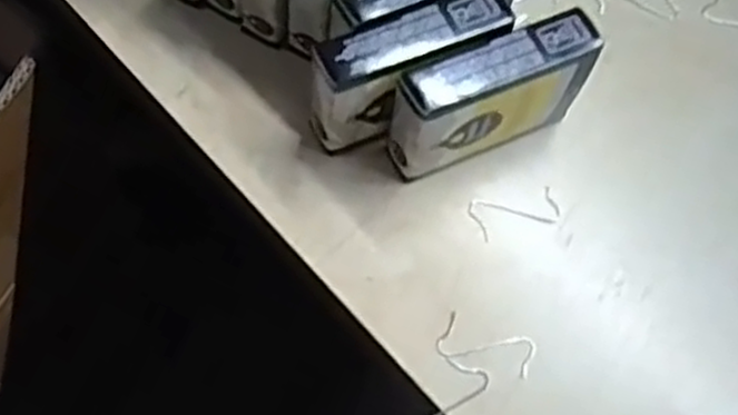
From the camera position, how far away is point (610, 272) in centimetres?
34.1

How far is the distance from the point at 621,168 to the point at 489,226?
2.41 inches

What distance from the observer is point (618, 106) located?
0.366 metres

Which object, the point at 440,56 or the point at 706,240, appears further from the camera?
the point at 706,240

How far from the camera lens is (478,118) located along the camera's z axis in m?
0.314

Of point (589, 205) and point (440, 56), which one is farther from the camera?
point (589, 205)

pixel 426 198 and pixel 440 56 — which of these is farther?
pixel 426 198

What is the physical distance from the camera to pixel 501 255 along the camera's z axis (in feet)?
1.110

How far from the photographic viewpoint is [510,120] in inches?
12.94

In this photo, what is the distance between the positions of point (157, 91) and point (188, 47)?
0.026 m

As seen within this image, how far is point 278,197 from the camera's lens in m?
0.336

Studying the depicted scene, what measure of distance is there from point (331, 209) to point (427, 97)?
0.222 feet

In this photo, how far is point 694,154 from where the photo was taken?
0.363 m

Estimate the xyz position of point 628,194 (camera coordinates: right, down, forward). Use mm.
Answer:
(102, -6, 353)

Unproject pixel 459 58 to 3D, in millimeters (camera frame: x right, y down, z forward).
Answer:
(31, -52, 303)

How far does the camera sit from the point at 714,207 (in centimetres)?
35.4

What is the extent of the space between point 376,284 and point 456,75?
85mm

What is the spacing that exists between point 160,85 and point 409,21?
0.111 m

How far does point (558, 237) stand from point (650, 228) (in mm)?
37

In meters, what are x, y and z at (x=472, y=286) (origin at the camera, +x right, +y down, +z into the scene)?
(0.038, 0.030, 0.333)

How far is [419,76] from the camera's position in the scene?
0.300m
